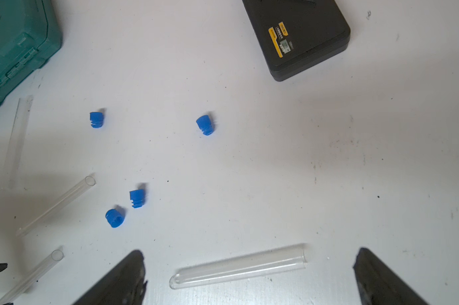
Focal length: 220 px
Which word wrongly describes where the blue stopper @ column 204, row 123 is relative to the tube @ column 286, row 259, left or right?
Right.
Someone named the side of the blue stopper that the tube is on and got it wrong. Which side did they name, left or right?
Left.
